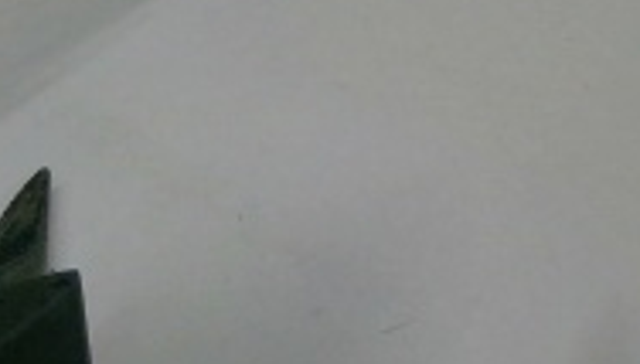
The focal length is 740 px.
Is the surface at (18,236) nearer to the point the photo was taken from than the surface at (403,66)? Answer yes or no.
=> yes
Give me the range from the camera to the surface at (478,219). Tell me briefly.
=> The camera is separated from the surface at (478,219) by 6.6 inches.
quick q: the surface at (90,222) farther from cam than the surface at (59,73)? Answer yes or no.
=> no
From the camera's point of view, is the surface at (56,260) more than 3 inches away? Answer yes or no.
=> yes
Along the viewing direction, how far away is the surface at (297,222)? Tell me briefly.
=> In this image, the depth of the surface at (297,222) is roughly 6.5 inches.
